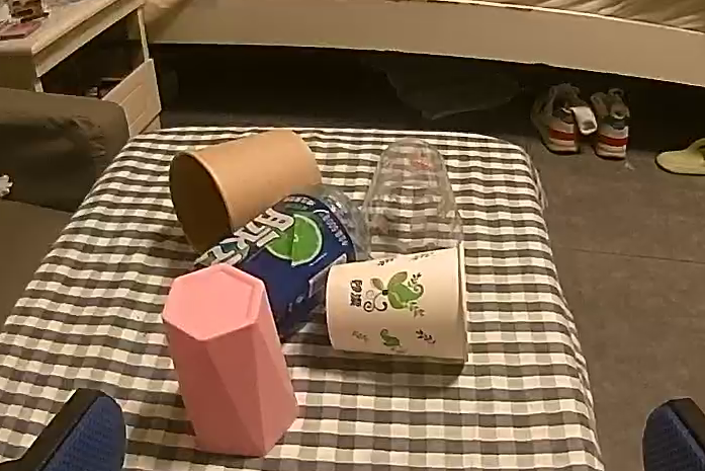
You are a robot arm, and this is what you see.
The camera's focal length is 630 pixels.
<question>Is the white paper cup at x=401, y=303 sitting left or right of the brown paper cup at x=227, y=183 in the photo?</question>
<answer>Right.</answer>
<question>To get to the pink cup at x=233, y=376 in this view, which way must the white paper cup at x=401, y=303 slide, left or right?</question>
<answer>Left.</answer>
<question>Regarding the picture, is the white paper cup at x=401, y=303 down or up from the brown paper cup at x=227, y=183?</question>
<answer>Down.</answer>
